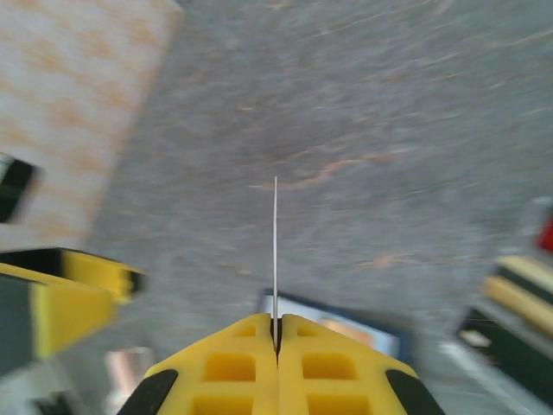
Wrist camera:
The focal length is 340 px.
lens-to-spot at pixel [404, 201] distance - 0.300 metres
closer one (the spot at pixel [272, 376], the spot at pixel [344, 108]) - the spot at pixel [272, 376]
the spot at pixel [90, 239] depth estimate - 0.610 metres
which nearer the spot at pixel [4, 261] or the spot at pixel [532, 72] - the spot at pixel [4, 261]
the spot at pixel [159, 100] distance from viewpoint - 0.611 metres
